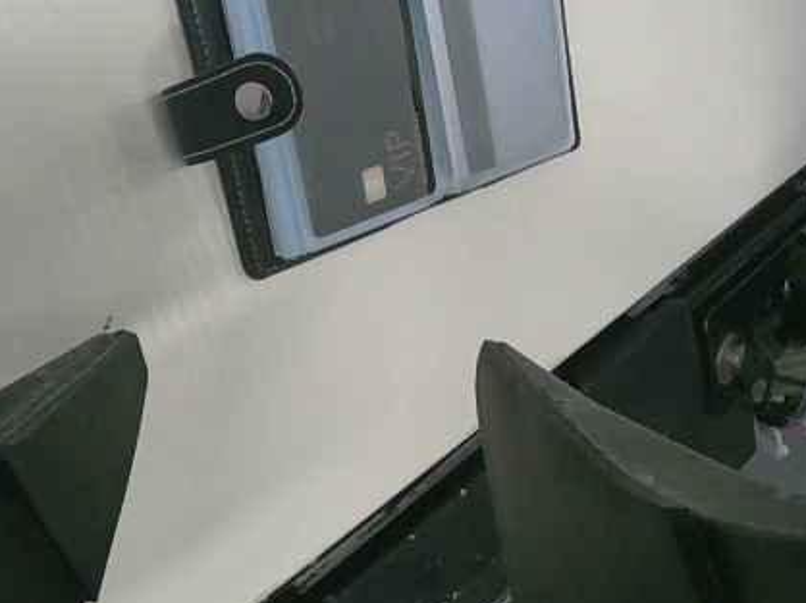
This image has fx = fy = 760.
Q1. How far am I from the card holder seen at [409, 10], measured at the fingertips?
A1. 14.1cm.

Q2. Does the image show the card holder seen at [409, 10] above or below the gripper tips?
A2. Above.

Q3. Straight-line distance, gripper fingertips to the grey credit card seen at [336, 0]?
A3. 12.5cm.

